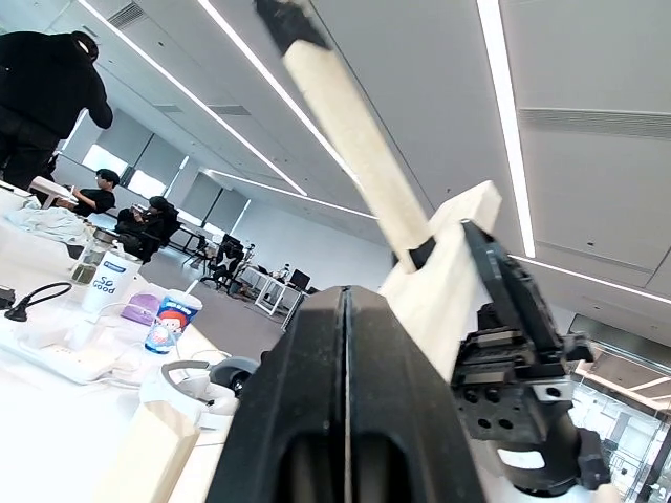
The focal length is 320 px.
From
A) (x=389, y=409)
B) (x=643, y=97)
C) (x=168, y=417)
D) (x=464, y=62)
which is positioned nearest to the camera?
(x=389, y=409)

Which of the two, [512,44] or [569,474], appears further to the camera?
[512,44]

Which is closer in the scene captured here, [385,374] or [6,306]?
[385,374]

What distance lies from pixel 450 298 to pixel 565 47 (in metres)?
2.25

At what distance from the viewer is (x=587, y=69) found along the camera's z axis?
171.0 centimetres

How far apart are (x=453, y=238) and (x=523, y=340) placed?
64mm

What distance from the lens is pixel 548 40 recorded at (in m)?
1.67

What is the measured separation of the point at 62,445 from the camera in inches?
16.02

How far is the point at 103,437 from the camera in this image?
45.7 centimetres

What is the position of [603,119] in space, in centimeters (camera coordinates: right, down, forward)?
(158.1, -93.9, 191.8)

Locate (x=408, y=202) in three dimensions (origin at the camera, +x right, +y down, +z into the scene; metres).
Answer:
(0.032, -0.035, 0.156)

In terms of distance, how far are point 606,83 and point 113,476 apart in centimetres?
249.4

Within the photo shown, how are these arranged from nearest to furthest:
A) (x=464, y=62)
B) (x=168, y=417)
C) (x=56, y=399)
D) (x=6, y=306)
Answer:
(x=168, y=417) < (x=56, y=399) < (x=6, y=306) < (x=464, y=62)

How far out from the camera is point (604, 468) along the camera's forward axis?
6.53 inches

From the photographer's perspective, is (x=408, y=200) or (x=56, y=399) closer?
(x=408, y=200)

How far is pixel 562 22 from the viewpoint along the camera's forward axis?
1562 mm

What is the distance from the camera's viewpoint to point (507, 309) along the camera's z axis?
0.505 ft

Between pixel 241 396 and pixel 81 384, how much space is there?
0.66 m

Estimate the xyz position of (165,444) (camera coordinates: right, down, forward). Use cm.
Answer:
(-9.6, 9.2, 17.3)

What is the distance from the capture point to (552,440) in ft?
0.57

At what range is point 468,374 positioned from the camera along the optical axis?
7.23 inches

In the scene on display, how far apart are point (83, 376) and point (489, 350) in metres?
0.65

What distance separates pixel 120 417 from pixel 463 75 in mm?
2497
